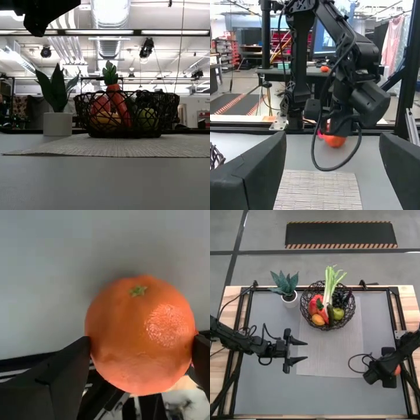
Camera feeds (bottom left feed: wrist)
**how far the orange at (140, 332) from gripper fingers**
Approximately 0.023 m

